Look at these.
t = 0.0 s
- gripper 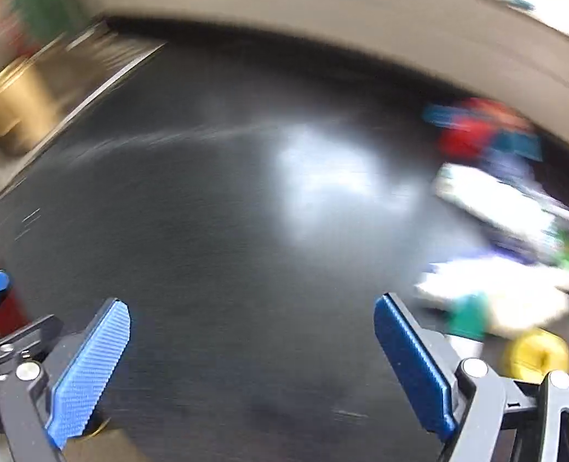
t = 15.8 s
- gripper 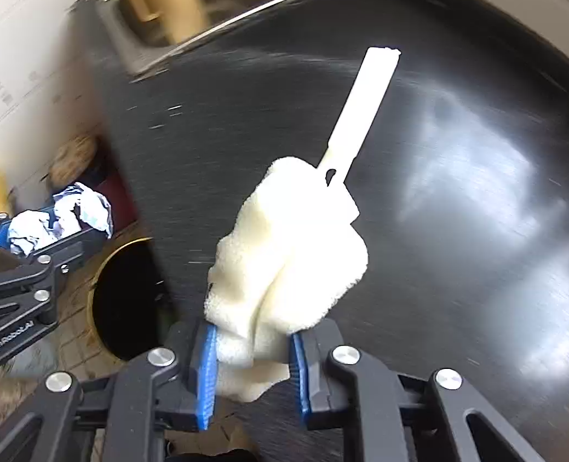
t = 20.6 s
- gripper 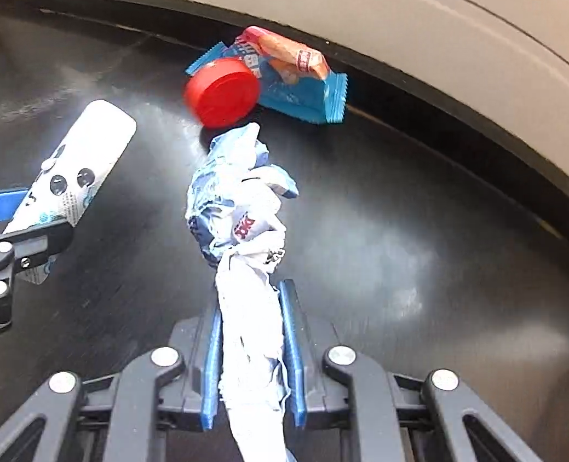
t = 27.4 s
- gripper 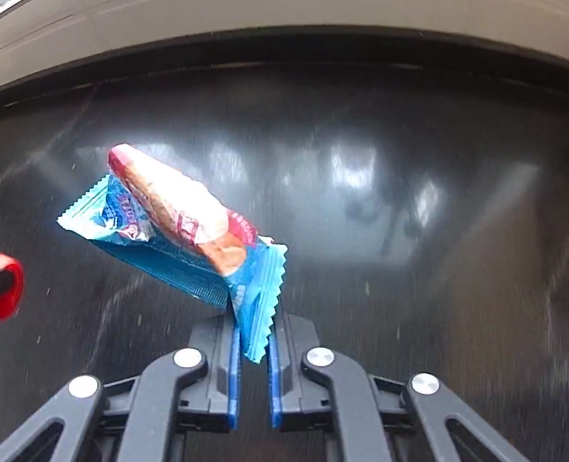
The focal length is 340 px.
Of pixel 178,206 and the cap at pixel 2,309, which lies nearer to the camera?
pixel 178,206
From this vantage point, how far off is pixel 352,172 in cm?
27
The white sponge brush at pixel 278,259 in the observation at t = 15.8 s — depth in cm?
9
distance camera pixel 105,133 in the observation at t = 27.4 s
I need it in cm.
33
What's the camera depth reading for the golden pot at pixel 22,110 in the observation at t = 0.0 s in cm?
56
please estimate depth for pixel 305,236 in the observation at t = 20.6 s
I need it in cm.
20
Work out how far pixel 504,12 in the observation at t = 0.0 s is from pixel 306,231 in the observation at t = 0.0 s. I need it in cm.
32
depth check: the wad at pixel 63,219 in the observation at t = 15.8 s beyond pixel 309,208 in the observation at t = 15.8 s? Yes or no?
yes
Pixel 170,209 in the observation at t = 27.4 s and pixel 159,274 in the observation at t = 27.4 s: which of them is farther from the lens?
pixel 159,274 in the observation at t = 27.4 s
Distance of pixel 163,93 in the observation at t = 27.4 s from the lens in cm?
35
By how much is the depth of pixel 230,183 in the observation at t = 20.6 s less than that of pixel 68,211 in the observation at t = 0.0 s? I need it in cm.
25
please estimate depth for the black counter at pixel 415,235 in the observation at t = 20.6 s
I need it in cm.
20
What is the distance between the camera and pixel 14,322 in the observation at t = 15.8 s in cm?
10
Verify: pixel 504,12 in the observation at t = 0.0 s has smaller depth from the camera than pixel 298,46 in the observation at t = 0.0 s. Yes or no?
yes
